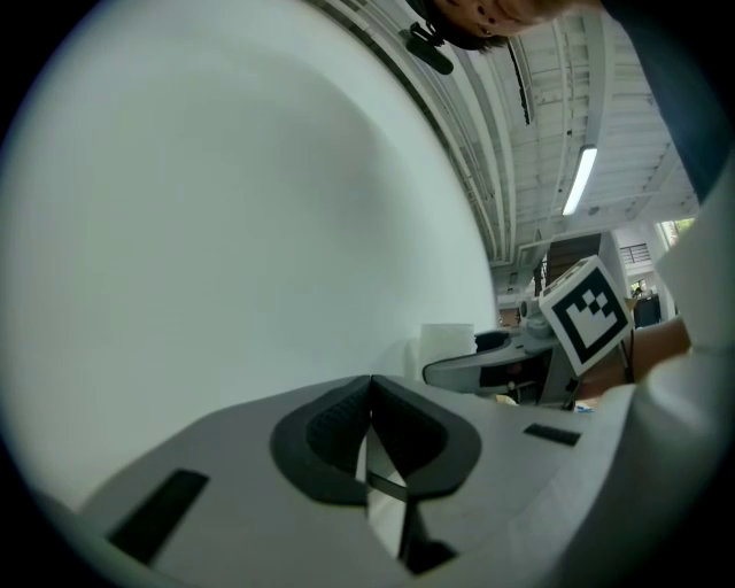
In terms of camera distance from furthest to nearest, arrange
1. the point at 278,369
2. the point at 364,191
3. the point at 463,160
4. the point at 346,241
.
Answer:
1. the point at 463,160
2. the point at 364,191
3. the point at 346,241
4. the point at 278,369

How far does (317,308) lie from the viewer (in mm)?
123

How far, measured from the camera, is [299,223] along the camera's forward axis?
0.393 feet

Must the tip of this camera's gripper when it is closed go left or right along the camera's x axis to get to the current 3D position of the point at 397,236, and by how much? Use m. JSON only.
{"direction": "right", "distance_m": 0.032}

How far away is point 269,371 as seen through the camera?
0.296 ft

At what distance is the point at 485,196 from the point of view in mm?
1551

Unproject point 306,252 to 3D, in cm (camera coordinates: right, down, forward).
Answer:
(-4.6, -3.1, 12.2)

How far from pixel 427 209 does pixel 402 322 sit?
0.294m

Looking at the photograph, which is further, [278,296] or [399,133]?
[399,133]

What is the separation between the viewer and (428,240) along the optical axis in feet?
1.077

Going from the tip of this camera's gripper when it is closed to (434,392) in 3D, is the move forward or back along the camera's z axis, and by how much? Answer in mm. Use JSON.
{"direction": "back", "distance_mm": 31}

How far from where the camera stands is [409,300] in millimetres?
229

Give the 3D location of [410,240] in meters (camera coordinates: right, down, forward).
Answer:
(0.065, -0.083, 0.261)

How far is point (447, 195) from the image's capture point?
0.618 metres

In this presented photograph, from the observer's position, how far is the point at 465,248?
0.713 meters

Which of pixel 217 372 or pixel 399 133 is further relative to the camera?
pixel 399 133

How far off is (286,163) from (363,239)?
0.100 m

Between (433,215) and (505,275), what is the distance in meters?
5.081

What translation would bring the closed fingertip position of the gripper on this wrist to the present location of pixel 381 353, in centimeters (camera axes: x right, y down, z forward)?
(0.5, 0.7, 6.1)

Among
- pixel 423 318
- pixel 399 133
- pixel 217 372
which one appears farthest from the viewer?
pixel 399 133

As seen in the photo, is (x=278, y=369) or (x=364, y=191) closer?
(x=278, y=369)

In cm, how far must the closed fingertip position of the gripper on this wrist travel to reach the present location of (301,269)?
9.0

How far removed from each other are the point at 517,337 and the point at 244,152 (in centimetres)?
28.2

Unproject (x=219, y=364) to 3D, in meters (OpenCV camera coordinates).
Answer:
(-0.078, 0.037, 0.071)

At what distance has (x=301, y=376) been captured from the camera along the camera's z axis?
0.105 m

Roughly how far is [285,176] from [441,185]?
2.190ft

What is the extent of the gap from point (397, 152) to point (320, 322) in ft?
1.234
